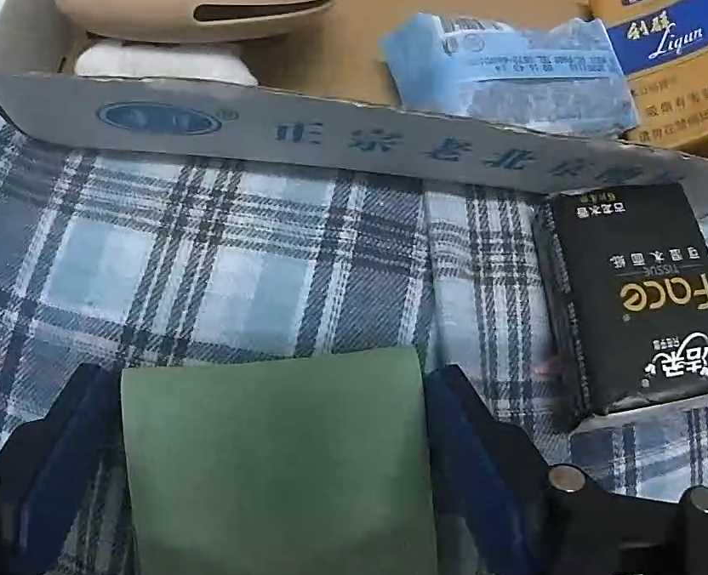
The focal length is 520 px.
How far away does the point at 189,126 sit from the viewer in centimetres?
12.0

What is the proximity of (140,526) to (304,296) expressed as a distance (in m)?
0.070

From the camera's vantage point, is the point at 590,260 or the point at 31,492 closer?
the point at 31,492

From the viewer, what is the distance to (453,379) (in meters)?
0.115

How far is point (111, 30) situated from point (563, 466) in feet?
0.434

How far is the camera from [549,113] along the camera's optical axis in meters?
0.135

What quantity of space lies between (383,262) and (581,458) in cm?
8.1

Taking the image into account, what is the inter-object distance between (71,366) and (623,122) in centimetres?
17.4

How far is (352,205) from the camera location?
14.4 cm

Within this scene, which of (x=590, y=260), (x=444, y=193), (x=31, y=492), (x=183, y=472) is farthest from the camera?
(x=444, y=193)

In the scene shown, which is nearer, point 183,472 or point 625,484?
point 183,472

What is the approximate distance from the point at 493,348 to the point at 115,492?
0.336 ft

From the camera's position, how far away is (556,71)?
0.441 ft

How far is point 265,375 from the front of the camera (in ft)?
0.379

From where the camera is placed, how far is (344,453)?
0.377 feet

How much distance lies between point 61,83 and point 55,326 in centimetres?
6.2

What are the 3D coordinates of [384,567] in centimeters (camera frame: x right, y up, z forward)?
(0.9, -6.6, 11.1)

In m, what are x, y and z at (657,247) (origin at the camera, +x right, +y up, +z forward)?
(0.082, 0.009, 0.124)

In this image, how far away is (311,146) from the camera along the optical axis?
0.129m

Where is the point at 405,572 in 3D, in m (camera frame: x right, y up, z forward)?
(0.015, -0.068, 0.112)

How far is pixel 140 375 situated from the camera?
4.31 inches

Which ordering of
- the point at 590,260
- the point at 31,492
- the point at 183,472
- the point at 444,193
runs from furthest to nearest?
the point at 444,193 → the point at 590,260 → the point at 183,472 → the point at 31,492

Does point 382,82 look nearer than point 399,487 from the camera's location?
No
